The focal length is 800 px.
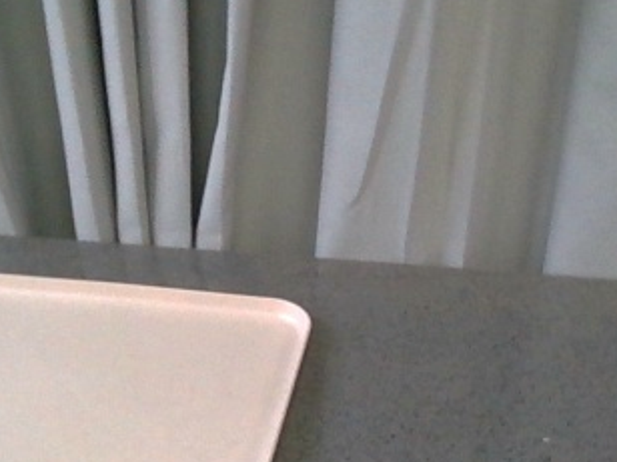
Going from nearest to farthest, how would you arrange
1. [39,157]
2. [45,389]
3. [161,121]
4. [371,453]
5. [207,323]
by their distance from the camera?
1. [371,453]
2. [45,389]
3. [207,323]
4. [161,121]
5. [39,157]

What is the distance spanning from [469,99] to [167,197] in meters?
0.262

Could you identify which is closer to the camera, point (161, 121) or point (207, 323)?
point (207, 323)

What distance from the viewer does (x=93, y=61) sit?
2.142ft

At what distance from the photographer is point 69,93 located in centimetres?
65.4

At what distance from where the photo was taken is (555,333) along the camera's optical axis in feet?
1.954

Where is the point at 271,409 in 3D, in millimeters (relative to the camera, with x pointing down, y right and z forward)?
(115, -24, 504)

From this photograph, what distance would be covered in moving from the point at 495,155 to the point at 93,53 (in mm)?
328

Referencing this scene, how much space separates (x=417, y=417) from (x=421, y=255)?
8.23 inches

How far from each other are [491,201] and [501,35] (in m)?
0.133

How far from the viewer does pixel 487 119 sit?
0.621 meters

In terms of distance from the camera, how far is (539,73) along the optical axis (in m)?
0.620

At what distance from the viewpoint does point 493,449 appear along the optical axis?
0.471 meters

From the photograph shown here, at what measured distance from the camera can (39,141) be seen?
718 millimetres

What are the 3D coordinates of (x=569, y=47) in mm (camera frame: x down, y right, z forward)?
(-130, 187, 602)

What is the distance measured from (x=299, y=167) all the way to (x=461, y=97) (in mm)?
147

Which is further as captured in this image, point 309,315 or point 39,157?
point 39,157

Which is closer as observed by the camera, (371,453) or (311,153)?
(371,453)

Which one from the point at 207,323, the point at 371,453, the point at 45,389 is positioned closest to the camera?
the point at 371,453

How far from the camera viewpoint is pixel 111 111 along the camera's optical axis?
66.2 centimetres

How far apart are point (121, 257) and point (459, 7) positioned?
0.344 m

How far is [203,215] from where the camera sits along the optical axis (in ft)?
2.289

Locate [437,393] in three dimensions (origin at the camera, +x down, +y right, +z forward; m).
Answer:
(0.107, 0.085, 0.522)
